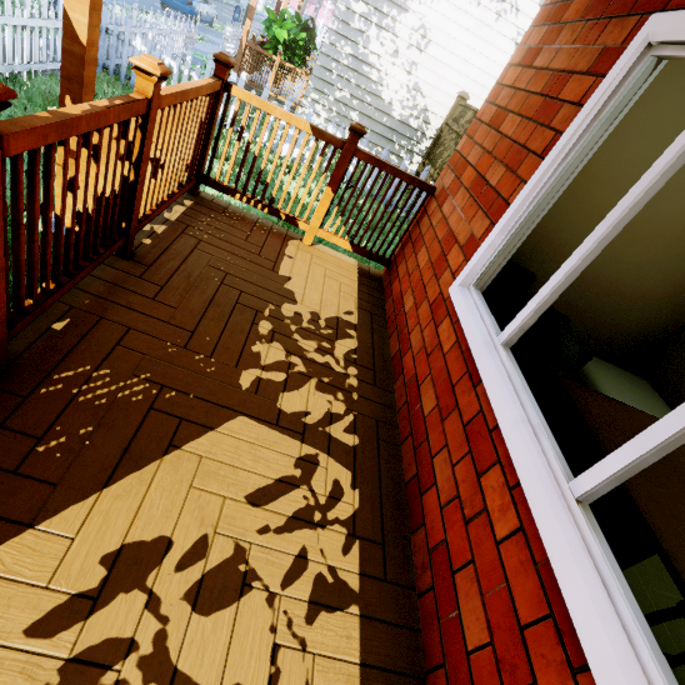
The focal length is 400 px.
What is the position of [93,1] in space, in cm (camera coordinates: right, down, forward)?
(-164, -223, 246)

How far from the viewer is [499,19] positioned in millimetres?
8974

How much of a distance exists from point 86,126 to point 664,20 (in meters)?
2.22

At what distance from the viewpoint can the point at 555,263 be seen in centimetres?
377

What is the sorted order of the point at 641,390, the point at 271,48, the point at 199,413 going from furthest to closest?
the point at 271,48, the point at 641,390, the point at 199,413

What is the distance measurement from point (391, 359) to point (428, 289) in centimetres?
55

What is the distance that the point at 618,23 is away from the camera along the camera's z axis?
6.07ft

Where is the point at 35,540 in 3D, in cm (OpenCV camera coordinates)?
(-96, 62, 122)

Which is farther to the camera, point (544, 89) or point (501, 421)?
point (544, 89)

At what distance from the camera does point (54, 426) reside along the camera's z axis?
4.87 ft

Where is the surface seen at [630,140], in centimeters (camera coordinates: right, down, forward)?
(221, -156, 314)

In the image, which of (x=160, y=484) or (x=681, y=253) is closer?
(x=160, y=484)

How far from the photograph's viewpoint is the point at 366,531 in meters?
1.79

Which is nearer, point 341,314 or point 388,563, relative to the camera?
point 388,563

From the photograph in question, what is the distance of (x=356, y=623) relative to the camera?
1495mm

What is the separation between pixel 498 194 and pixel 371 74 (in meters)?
9.29

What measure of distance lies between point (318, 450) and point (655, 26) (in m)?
2.24

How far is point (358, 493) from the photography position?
6.27 ft

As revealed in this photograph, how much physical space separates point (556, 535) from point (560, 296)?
10.9ft

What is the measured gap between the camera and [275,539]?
1.57 meters

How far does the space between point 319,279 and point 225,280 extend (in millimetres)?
861

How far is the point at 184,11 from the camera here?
17709mm

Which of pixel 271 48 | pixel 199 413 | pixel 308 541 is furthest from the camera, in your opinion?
pixel 271 48
